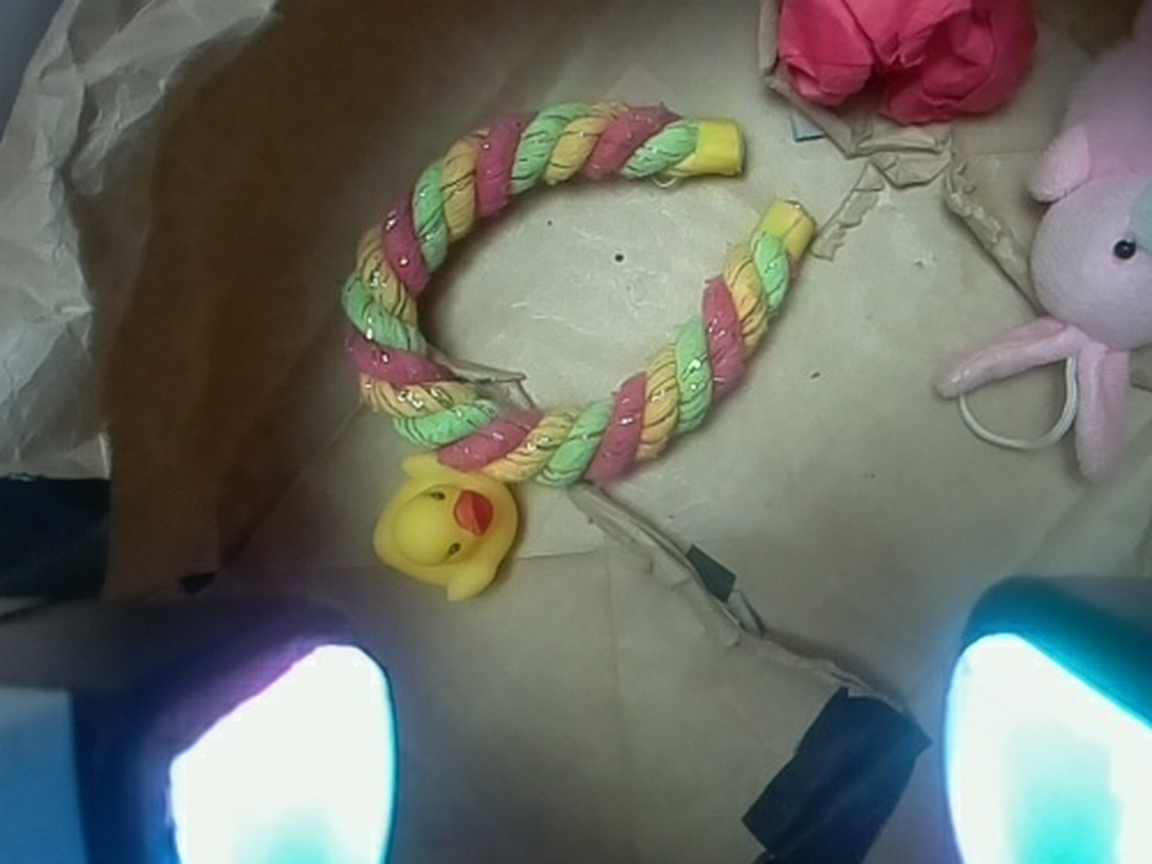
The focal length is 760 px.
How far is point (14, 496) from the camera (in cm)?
10.8
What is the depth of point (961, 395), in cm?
17.7
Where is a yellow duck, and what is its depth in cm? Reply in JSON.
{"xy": [445, 531], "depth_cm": 17.0}
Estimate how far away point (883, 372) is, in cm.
18.2
